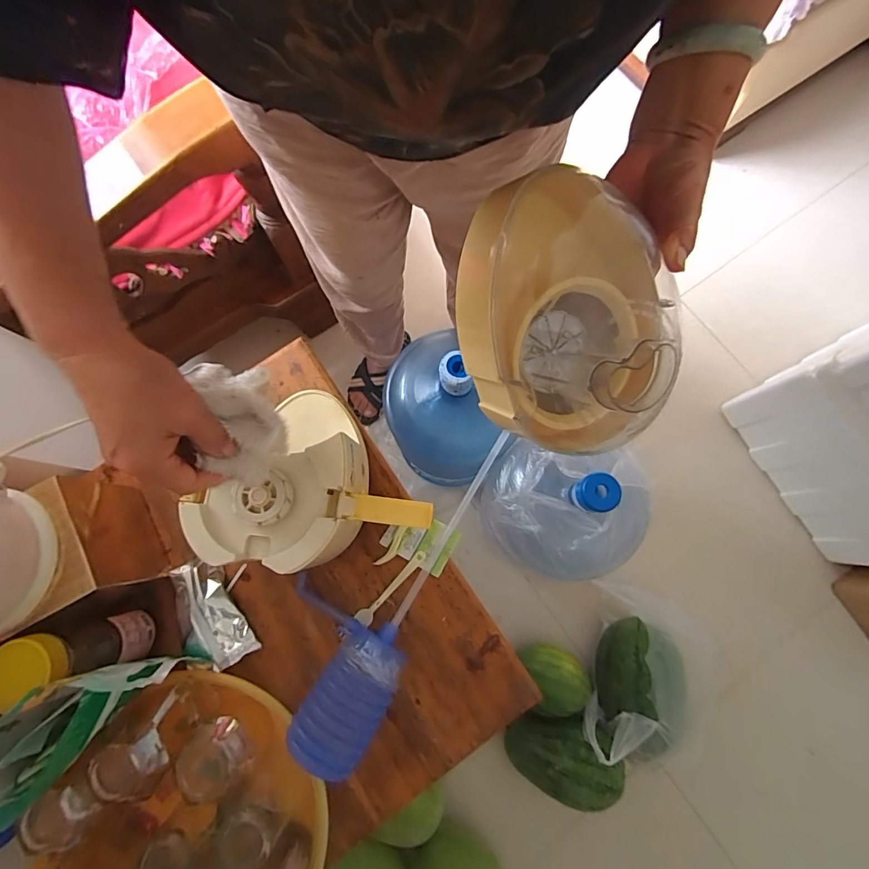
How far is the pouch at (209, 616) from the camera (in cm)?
52.8
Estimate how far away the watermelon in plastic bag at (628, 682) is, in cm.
88.2
